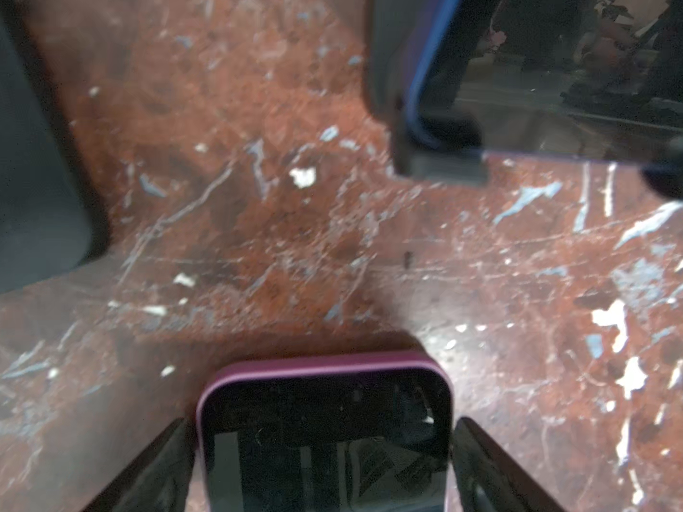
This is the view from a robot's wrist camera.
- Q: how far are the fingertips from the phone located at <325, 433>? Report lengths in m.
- 0.008 meters
